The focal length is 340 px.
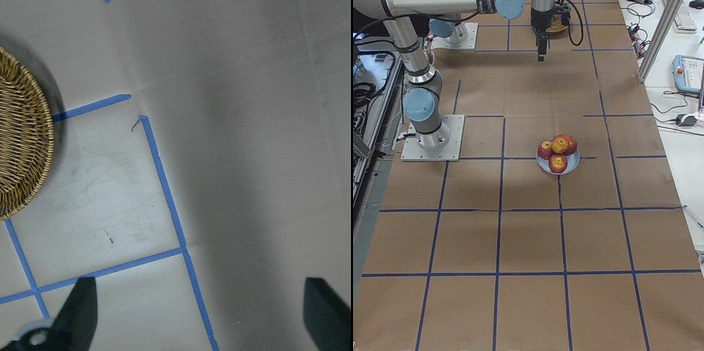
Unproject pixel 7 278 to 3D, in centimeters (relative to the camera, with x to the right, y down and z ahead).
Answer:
(-25.3, 15.5, 50.1)

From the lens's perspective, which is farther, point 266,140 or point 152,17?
point 266,140

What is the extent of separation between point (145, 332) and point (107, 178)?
0.25 metres

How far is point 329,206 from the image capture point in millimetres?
496

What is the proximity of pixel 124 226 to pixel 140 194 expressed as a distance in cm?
5.4

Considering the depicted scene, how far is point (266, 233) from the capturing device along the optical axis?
0.50 meters

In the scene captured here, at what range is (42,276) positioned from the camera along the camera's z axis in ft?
1.65

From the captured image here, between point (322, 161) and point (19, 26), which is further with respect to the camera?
point (322, 161)

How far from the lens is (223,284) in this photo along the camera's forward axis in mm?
513

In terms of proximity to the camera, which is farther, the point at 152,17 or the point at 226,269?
the point at 226,269

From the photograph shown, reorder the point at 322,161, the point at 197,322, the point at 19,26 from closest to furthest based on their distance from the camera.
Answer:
the point at 19,26
the point at 322,161
the point at 197,322

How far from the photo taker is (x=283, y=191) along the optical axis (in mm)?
490

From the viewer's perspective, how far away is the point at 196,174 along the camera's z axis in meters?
0.48

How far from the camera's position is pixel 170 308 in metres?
0.52

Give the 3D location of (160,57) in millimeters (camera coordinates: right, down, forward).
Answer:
(-20, -158, 450)

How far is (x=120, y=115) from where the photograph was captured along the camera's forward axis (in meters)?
0.46

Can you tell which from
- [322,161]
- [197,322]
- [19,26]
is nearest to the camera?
[19,26]

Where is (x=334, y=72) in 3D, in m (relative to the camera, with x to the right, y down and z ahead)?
(0.215, -0.139, 0.462)

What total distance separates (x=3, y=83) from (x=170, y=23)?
0.23 metres

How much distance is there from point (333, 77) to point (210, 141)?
185 mm

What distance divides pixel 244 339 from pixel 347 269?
0.623 ft

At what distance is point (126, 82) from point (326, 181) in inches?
12.36

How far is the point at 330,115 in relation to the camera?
1.550 ft
